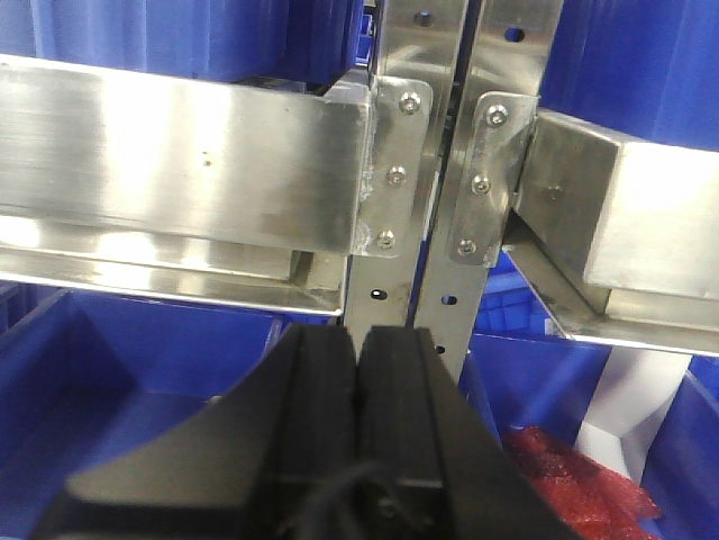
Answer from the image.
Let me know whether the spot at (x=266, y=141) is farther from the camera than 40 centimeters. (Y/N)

N

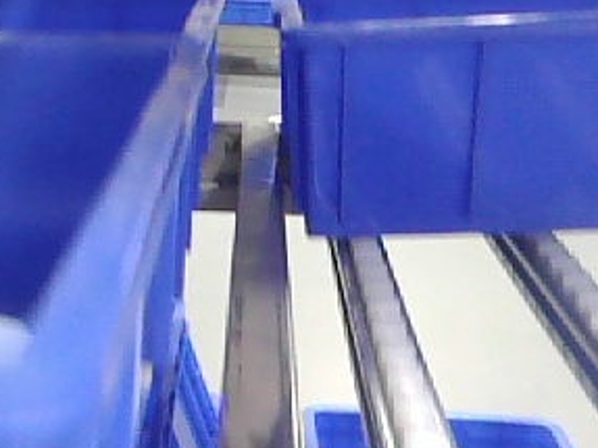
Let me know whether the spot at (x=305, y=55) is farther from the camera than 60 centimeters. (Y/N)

Y

